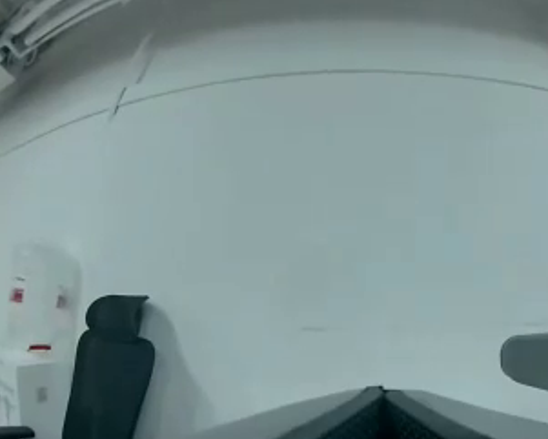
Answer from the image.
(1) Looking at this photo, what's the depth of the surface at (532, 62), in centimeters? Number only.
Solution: 91.0
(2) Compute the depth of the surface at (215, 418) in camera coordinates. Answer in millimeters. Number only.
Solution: 825
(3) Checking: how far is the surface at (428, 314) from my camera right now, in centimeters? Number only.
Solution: 70.6
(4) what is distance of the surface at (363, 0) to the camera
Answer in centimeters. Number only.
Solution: 137.1
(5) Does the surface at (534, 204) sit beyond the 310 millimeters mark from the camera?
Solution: yes
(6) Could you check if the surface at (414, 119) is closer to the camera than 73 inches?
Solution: yes
